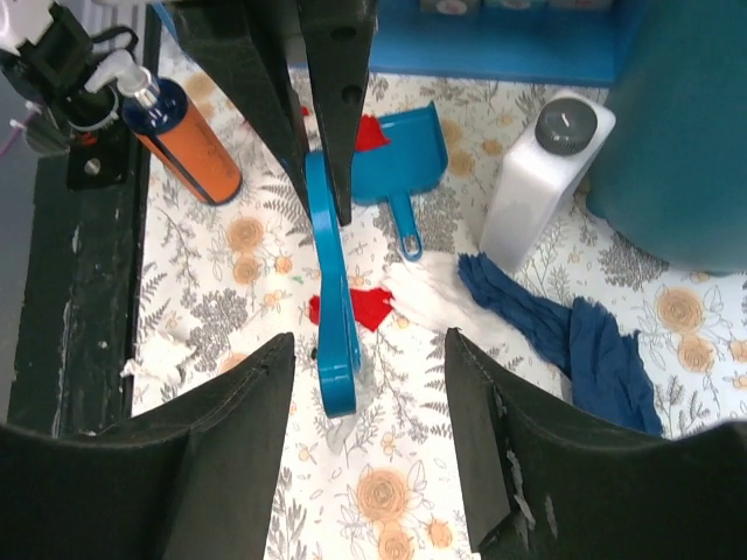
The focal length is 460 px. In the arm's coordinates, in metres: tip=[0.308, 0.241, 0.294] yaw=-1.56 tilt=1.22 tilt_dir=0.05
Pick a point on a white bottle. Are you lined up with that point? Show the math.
White bottle: pixel (545, 163)
Spot straight below the gripper: (401, 411)
Gap right in the image ~ 0.101 m
Gap up in the image ~ 0.141 m
Image right, in the arm's axes = (cos(yaw), sin(yaw)) = (cos(-1.56), sin(-1.56)) = (0.011, -1.000)
Image up, in the arm's axes = (-sin(yaw), cos(yaw)) = (1.000, 0.011)
Move = gap right * image right + gap up * image up = 0.101 * (0.011, -1.000) + 0.141 * (1.000, 0.011) = (0.142, -0.099) m
Target = tip + move = (0.308, 0.241) + (0.142, -0.099) = (0.450, 0.142) m
Distance to move = sqrt(0.142**2 + (-0.099)**2) = 0.173 m
Lined up (within 0.02 m)? 0.173 >= 0.02, so no
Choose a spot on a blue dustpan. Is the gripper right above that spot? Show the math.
Blue dustpan: pixel (409, 166)
Spot straight below the gripper: (401, 411)
Gap right in the image ~ 0.012 m
Gap up in the image ~ 0.249 m
Image right, in the arm's axes = (cos(yaw), sin(yaw)) = (cos(-1.56), sin(-1.56)) = (0.011, -1.000)
Image up, in the arm's axes = (-sin(yaw), cos(yaw)) = (1.000, 0.011)
Move = gap right * image right + gap up * image up = 0.012 * (0.011, -1.000) + 0.249 * (1.000, 0.011) = (0.249, -0.009) m
Target = tip + move = (0.308, 0.241) + (0.249, -0.009) = (0.557, 0.232) m
Distance to move = sqrt(0.249**2 + (-0.009)**2) = 0.249 m
Lined up (within 0.02 m)? 0.249 >= 0.02, so no
